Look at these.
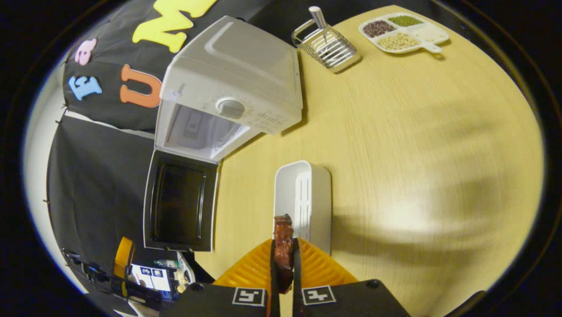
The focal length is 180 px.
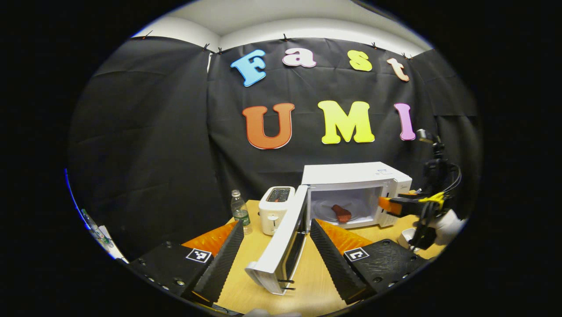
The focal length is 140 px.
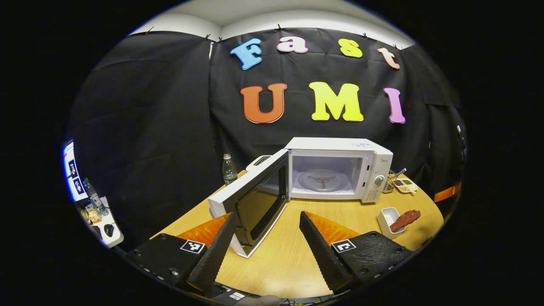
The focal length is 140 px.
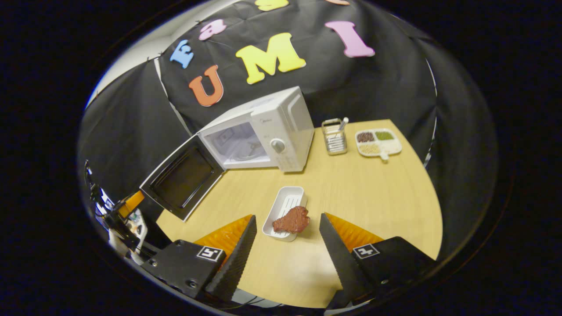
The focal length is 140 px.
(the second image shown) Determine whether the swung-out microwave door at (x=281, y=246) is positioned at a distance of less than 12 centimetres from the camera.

no

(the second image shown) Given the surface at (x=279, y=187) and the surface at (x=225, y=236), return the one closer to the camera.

the surface at (x=225, y=236)

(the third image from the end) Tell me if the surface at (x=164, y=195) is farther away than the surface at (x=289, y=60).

no

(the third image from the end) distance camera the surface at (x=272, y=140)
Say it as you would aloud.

seventy-nine centimetres

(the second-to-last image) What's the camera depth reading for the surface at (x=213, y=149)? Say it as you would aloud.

eighty-eight centimetres

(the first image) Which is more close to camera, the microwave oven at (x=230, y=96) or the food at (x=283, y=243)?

the food

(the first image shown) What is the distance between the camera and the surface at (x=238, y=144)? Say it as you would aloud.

forty-six centimetres

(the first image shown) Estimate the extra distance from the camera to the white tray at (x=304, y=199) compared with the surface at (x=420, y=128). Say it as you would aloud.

nine centimetres

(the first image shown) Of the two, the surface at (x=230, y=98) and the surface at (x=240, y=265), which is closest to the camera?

the surface at (x=240, y=265)

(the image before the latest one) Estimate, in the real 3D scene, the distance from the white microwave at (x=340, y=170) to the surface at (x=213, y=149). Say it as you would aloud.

eighty-one centimetres

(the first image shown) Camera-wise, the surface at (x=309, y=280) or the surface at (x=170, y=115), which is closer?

the surface at (x=309, y=280)

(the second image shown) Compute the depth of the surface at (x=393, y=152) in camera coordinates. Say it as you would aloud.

sixty-eight centimetres

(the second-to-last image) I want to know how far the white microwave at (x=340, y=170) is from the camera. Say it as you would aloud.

sixty-four centimetres

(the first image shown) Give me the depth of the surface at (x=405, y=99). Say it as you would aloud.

eighteen centimetres

